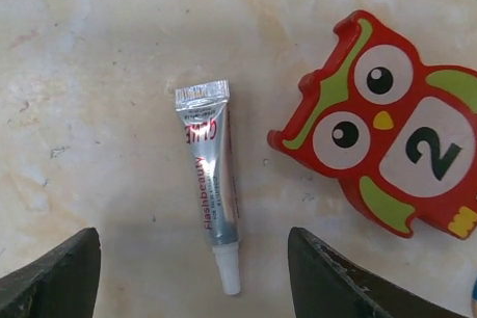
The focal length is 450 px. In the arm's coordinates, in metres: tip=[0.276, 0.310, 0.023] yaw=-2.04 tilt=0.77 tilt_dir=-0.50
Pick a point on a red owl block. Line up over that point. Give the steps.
Red owl block: at (391, 129)
Spot straight below the gripper: (193, 235)
Offset right in the image: about 0.060 m
Offset up in the image: about 0.037 m
Image right, in the arm's axes = (cos(yaw), sin(yaw)) = (cos(-2.04), sin(-2.04)) = (-0.452, -0.892)
Image up, in the arm's axes = (-sin(yaw), cos(yaw)) = (0.892, -0.452)
Move = offset right * image right + offset up * image up = 0.060 * (-0.452, -0.892) + 0.037 * (0.892, -0.452) = (0.006, -0.070) m
New position = tip + move = (0.276, 0.310) + (0.006, -0.070) = (0.282, 0.240) m
Distance to move = sqrt(0.006^2 + (-0.070)^2) = 0.070 m
Already lined up (within 0.02 m)? 0.070 >= 0.02, so no
